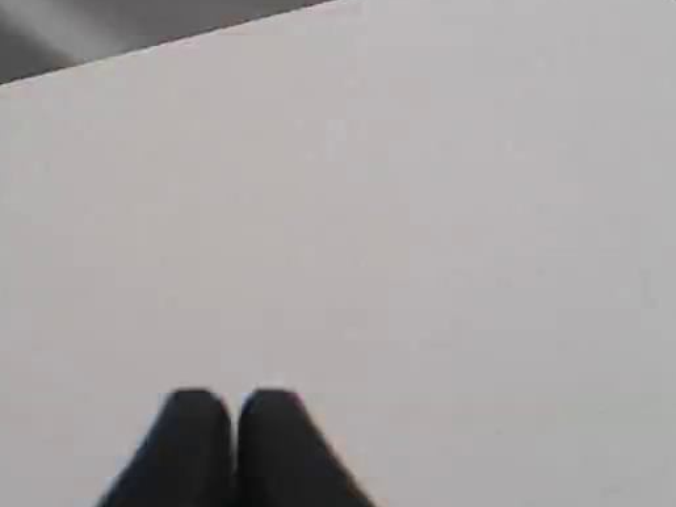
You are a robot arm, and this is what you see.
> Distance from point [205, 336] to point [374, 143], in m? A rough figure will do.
~0.15 metres
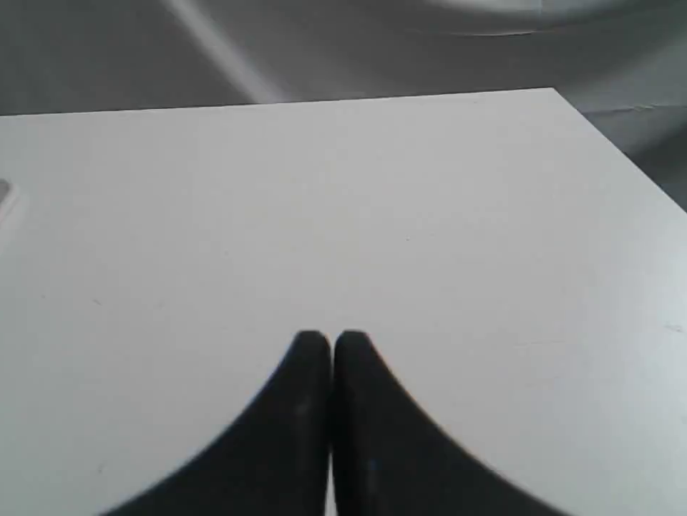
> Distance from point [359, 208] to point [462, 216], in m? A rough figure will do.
~0.08 metres
